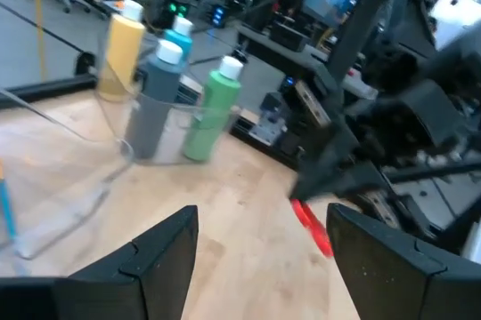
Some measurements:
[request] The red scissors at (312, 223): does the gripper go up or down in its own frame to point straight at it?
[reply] Down
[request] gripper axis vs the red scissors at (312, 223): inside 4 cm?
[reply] Nope
